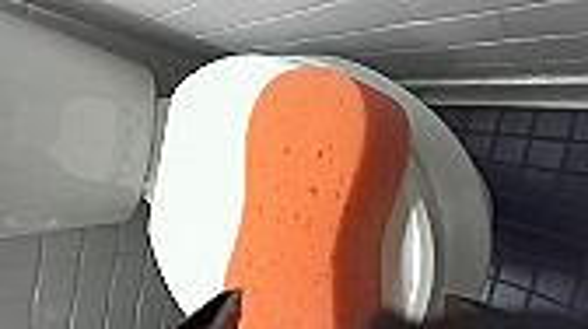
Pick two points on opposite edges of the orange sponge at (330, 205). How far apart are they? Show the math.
Actual span ≈ 10.7 cm
Endpoints: (246, 192), (387, 214)
Apparent span = √((387 - 246)² + (214 - 192)²) = 143 px
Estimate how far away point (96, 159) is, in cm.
54.7
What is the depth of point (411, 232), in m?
0.216
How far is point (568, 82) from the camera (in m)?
0.425
